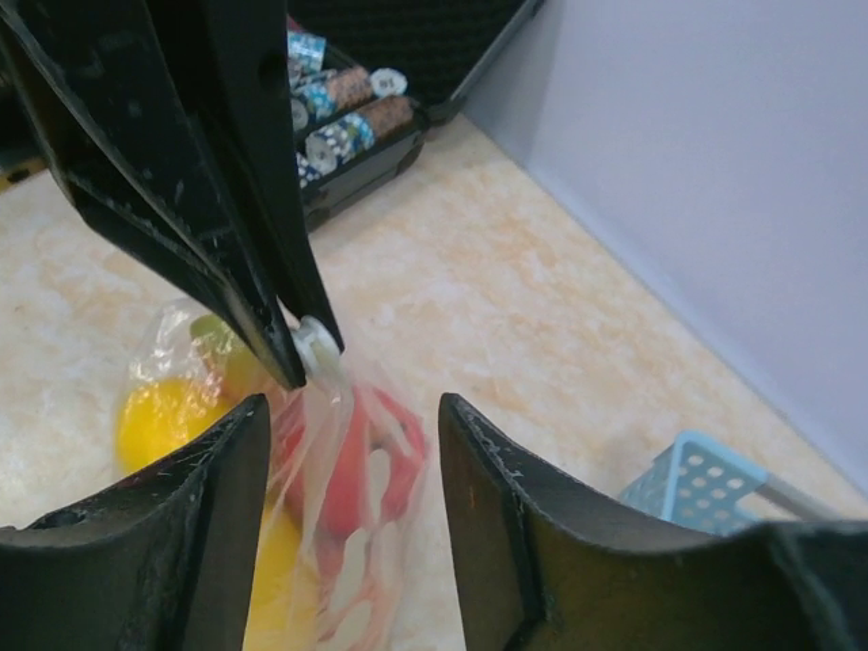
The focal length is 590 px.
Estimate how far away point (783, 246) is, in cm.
52.8
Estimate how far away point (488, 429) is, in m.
0.116
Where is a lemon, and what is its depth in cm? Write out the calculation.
Location: (172, 410)
Edge pixels: (117, 440), (210, 389)
Apparent span = √((210 - 117)² + (440 - 389)²) = 106 px
Physical span ≈ 5.4 cm
Distance from the camera = focal length · physical span / apparent span = 590 · 5.4 / 106 = 30.1 cm
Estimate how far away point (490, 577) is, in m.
0.091
